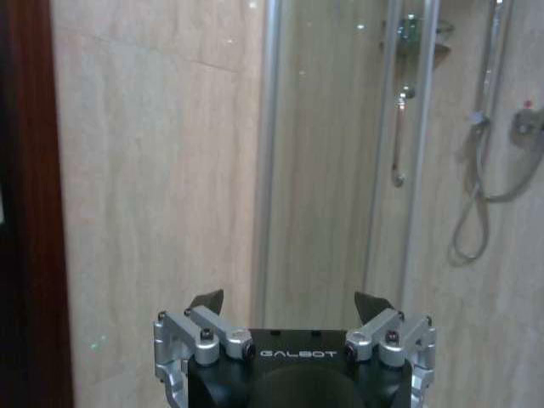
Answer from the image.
I'd like the distance from the camera to pixel [179, 280].
[A] 35.7 cm [B] 16.8 cm [C] 75.9 cm
C

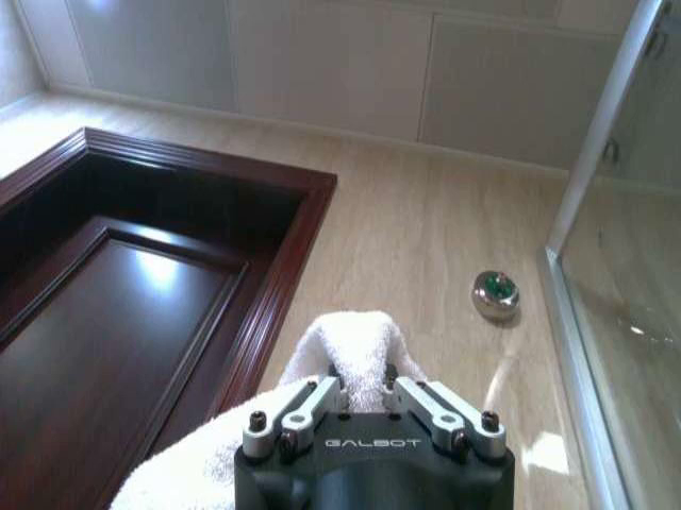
I'd like the distance from the camera to pixel [484, 206].
[A] 170.2 cm [B] 320.3 cm [C] 90.5 cm [D] 602.7 cm
C

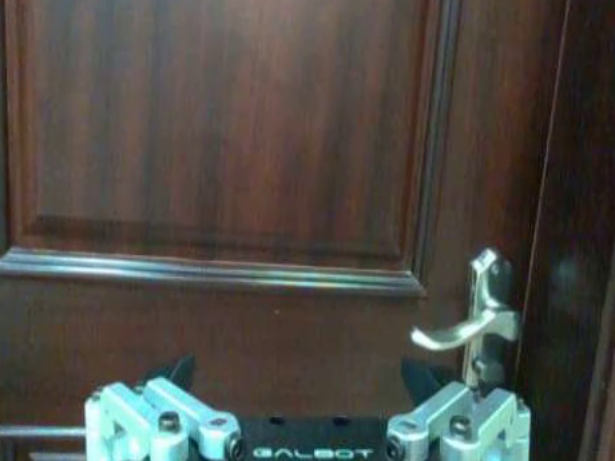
I'd like the distance from the camera to pixel [369, 333].
[A] 19.3 cm [B] 29.8 cm [C] 70.8 cm [D] 45.9 cm
D

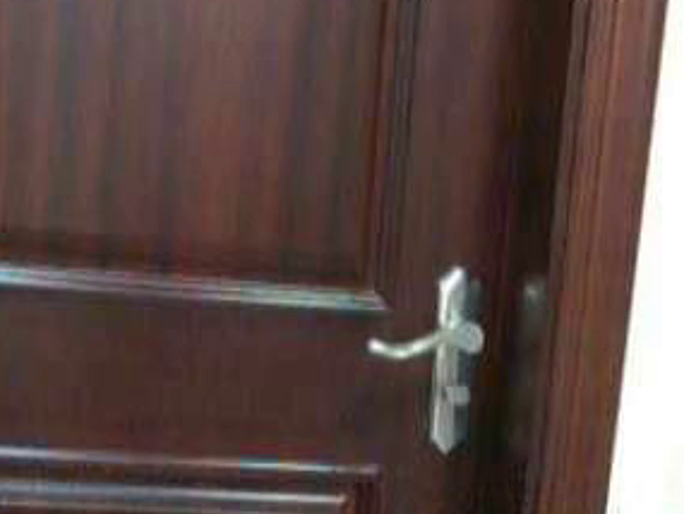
I'd like the distance from the camera to pixel [421, 505].
[A] 391.2 cm [B] 81.6 cm [C] 232.0 cm [D] 137.6 cm
B

